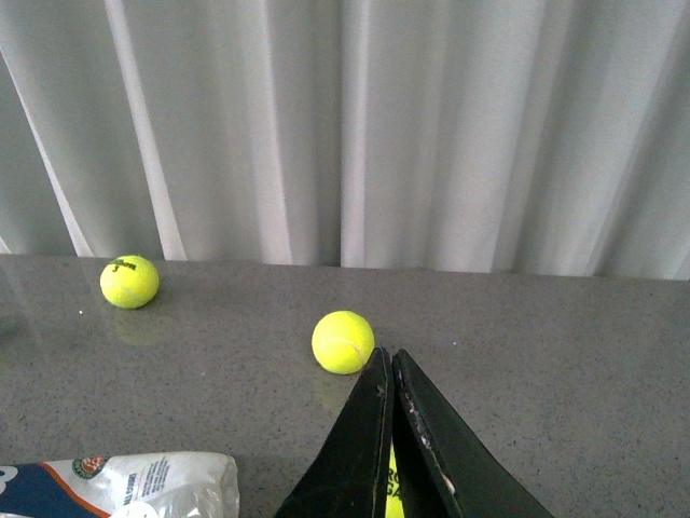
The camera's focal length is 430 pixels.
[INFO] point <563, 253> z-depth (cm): 65.0
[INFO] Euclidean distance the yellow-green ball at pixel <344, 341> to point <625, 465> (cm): 27.8
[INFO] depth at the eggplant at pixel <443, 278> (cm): Not in frame.
